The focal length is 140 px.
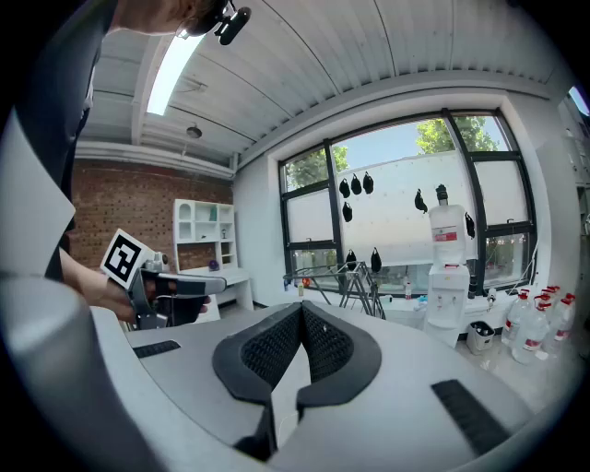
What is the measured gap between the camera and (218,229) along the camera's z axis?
2.166m

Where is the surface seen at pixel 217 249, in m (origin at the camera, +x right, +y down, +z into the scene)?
(-1.494, 0.246, 2.205)

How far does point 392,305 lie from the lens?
123.3 cm

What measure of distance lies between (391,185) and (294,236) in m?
1.541

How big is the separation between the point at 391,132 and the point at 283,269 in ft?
8.312

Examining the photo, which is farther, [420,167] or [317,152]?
[317,152]

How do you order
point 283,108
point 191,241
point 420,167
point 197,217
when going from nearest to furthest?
point 420,167, point 283,108, point 191,241, point 197,217

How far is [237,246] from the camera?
2.648m

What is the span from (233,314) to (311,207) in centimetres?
216.1

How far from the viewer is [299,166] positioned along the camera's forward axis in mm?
2184

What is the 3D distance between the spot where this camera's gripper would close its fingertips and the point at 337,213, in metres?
1.734

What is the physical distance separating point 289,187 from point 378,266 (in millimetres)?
1835

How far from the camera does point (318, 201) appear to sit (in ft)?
6.469

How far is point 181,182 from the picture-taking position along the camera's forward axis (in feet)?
6.120

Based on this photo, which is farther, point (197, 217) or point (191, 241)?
point (197, 217)

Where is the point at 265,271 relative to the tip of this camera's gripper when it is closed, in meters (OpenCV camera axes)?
(-0.580, 0.528, 2.049)

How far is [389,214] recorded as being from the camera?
4.835 ft

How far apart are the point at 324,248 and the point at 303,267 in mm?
539

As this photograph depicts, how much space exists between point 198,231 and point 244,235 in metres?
0.805

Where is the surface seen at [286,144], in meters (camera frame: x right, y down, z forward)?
(-0.247, -1.376, 1.877)

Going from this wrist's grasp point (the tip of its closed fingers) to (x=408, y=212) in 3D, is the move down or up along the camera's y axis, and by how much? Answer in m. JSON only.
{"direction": "up", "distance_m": 0.313}

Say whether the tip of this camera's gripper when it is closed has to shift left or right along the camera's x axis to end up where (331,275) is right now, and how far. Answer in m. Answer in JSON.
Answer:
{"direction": "right", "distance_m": 0.222}

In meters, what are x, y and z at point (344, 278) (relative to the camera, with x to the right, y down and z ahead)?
(0.534, 0.558, 1.701)

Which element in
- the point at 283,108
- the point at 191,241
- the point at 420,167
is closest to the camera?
the point at 420,167

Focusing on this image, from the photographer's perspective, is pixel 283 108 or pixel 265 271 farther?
pixel 265 271

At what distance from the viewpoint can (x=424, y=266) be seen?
126.7 cm

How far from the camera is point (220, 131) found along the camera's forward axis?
1.661 meters
